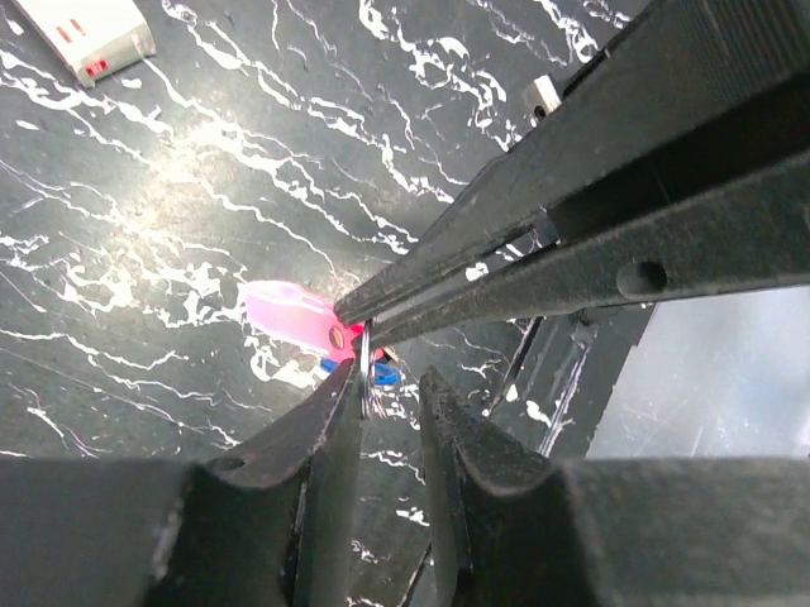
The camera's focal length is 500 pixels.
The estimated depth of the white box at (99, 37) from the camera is 0.293 m.
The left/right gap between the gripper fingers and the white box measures 0.177 m to the left.
